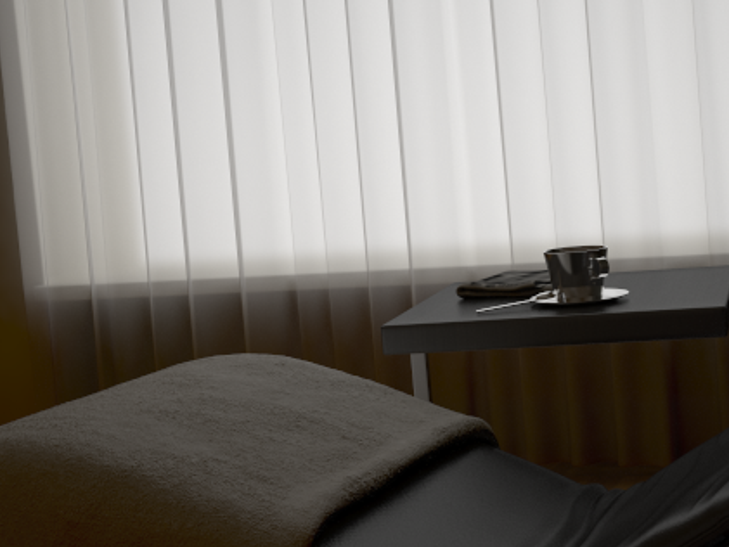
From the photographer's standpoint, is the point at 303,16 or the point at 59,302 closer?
the point at 303,16

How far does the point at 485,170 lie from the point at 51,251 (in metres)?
1.13

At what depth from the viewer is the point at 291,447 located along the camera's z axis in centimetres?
176

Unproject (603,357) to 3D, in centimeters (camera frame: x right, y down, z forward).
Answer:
(52, 18, 329)

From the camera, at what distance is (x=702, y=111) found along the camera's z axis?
10.1 ft

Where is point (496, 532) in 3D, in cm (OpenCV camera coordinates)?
(15, 29, 173)

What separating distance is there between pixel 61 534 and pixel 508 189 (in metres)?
1.85

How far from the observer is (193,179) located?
11.8ft

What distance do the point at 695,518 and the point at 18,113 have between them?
2756 mm

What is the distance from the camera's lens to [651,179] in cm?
315

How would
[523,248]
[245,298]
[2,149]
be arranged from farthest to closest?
1. [2,149]
2. [245,298]
3. [523,248]

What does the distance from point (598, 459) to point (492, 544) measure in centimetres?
166

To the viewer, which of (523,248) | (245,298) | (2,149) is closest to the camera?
(523,248)

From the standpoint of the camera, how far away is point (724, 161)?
3.10 metres

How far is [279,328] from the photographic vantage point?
357 centimetres

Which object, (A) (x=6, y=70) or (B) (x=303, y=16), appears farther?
(A) (x=6, y=70)

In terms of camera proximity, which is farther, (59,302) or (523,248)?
(59,302)

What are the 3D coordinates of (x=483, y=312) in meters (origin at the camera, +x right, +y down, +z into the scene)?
(0.18, 0.06, 2.28)

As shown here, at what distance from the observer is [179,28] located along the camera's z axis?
3563mm

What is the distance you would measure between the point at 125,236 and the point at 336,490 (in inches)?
84.8

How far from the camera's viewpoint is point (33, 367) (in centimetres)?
387

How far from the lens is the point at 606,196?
3.18 meters

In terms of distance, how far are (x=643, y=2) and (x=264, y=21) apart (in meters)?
0.89
